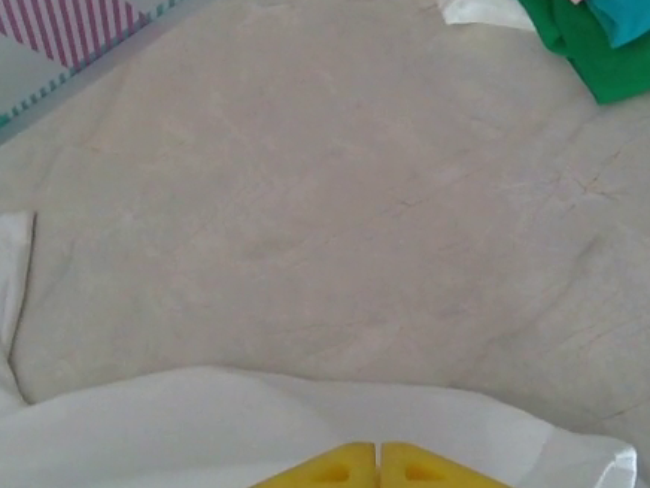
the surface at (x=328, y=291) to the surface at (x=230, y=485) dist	11.3 centimetres
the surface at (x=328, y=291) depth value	31.3 centimetres
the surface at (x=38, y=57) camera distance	47.8 centimetres
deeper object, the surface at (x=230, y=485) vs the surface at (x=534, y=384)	the surface at (x=230, y=485)
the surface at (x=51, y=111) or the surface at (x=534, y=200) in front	the surface at (x=534, y=200)
